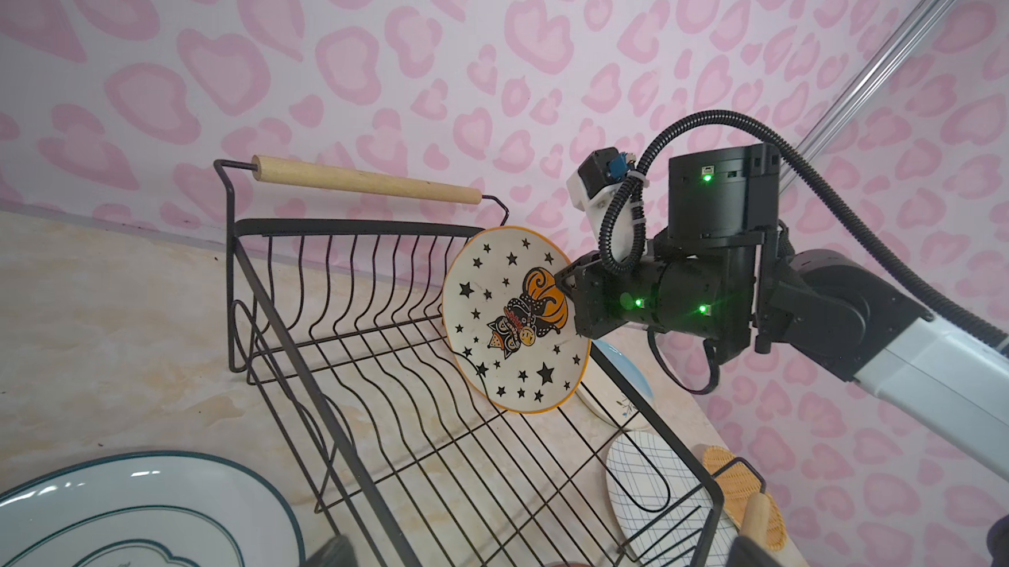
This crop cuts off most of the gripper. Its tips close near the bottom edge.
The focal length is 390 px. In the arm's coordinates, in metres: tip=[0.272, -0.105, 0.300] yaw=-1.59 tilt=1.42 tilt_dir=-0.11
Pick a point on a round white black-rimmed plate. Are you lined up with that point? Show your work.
Round white black-rimmed plate: pixel (119, 561)
Going straight down, the gripper lands: below the picture
Error right in the picture ≈ -0.160 m
Error up in the picture ≈ 0.084 m
Picture right, in the arm's axes = (cos(yaw), sin(yaw)) = (cos(-1.59), sin(-1.59)) = (-0.019, -1.000)
Picture up, in the arm's axes = (-sin(yaw), cos(yaw)) = (1.000, -0.019)
Move = error right * picture right + error up * picture up = -0.160 * (-0.019, -1.000) + 0.084 * (1.000, -0.019) = (0.087, 0.158) m
New position = tip + move = (0.272, -0.105) + (0.087, 0.158) = (0.359, 0.053) m
Length of the move = sqrt(0.087^2 + 0.158^2) = 0.180 m
Lined up (within 0.02 m)? 0.180 >= 0.02, so no
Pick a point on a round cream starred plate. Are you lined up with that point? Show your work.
Round cream starred plate: pixel (513, 319)
Going straight down, the gripper lands: below the picture
Error right in the picture ≈ 0.063 m
Error up in the picture ≈ 0.352 m
Picture right, in the arm's axes = (cos(yaw), sin(yaw)) = (cos(-1.59), sin(-1.59)) = (-0.019, -1.000)
Picture up, in the arm's axes = (-sin(yaw), cos(yaw)) = (1.000, -0.019)
Move = error right * picture right + error up * picture up = 0.063 * (-0.019, -1.000) + 0.352 * (1.000, -0.019) = (0.351, -0.070) m
New position = tip + move = (0.272, -0.105) + (0.351, -0.070) = (0.623, -0.175) m
Length of the move = sqrt(0.351^2 + (-0.070)^2) = 0.358 m
Lined up (within 0.02 m)? 0.358 >= 0.02, so no
